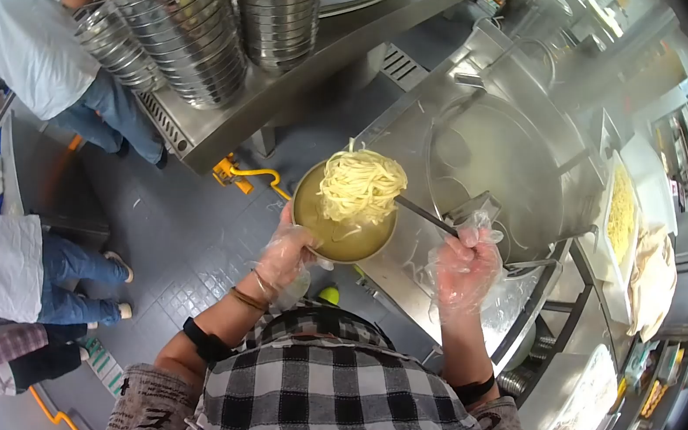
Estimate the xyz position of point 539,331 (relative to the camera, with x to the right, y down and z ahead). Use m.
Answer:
(1.398, 0.821, 1.393)

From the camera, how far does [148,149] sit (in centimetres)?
104.6

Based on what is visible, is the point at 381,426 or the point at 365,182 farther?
the point at 365,182

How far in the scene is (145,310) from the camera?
1.029 meters

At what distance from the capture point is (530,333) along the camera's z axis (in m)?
1.130

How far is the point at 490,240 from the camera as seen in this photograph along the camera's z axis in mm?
283

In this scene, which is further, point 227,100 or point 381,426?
point 227,100

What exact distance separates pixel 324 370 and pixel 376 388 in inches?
2.00

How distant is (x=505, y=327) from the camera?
1.990 ft

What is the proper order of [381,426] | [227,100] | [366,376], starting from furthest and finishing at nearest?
1. [227,100]
2. [366,376]
3. [381,426]

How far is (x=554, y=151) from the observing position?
2.123ft

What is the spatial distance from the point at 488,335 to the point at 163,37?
3.032ft

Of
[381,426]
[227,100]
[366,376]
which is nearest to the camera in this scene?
[381,426]

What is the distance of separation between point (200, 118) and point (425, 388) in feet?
2.047

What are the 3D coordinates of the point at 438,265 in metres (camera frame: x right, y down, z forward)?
(0.118, 0.062, 0.314)

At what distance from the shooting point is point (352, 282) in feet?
4.427

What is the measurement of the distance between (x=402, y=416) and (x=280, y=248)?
0.830 ft

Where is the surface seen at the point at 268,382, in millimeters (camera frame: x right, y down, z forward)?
(-59, 139, 184)

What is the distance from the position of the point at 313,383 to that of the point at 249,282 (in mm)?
182

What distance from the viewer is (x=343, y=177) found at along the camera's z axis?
274 mm

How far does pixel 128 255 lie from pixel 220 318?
127.0cm

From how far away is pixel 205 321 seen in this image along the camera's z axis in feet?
0.987

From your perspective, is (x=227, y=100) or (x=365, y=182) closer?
(x=365, y=182)
